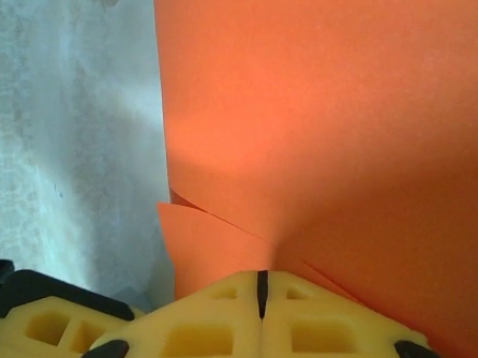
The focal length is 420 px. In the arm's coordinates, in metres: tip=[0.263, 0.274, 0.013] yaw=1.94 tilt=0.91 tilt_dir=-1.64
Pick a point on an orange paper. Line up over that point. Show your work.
Orange paper: at (382, 45)
Where the gripper would land: (275, 290)
Gap right in the picture ≈ 0.027 m
Gap up in the picture ≈ 0.053 m
Picture right, in the arm's axes = (cos(yaw), sin(yaw)) = (cos(1.94), sin(1.94)) = (-0.361, 0.933)
Picture up, in the arm's axes = (-sin(yaw), cos(yaw)) = (-0.933, -0.361)
Move = gap right · picture right + gap up · picture up = 0.027 · (-0.361, 0.933) + 0.053 · (-0.933, -0.361) = (-0.059, 0.006) m
Target = tip + move = (0.263, 0.274) + (-0.059, 0.006) = (0.204, 0.280) m
Length of the move = √((-0.059)² + 0.006²) = 0.059 m
Lined up before moving (within 0.02 m)? 0.059 ≥ 0.02, so no
